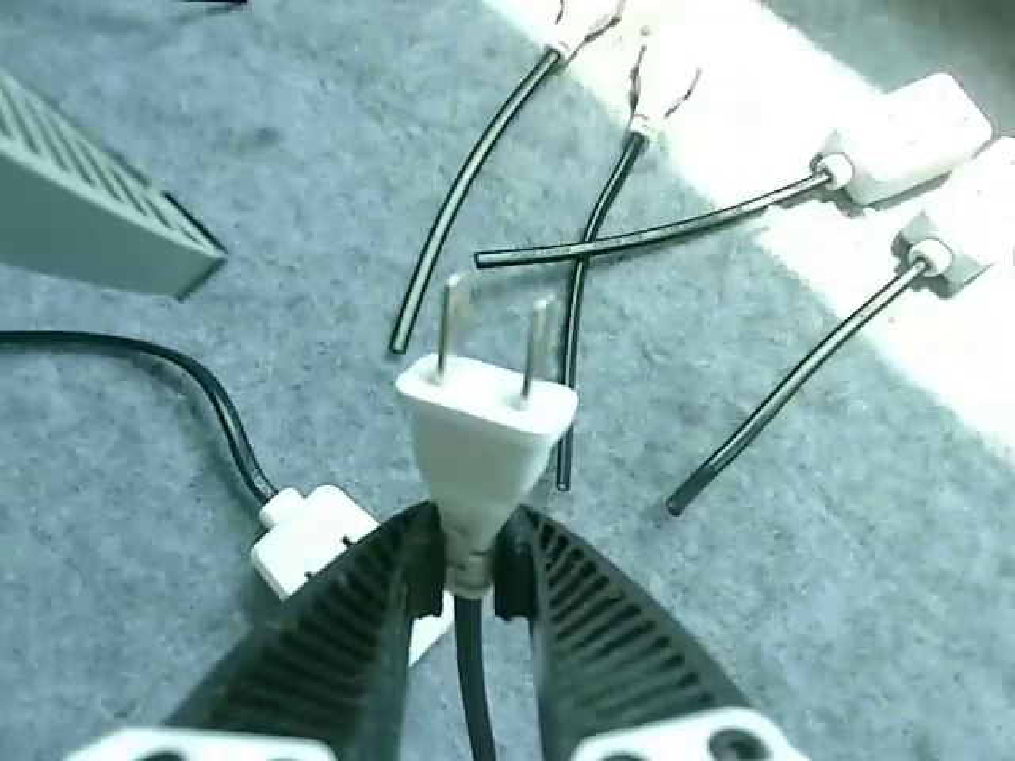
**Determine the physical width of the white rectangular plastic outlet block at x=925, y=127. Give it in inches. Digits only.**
1.3

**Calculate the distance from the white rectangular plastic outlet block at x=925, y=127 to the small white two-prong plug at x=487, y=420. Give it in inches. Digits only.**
8.4

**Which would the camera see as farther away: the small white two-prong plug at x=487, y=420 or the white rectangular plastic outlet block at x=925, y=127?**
white rectangular plastic outlet block

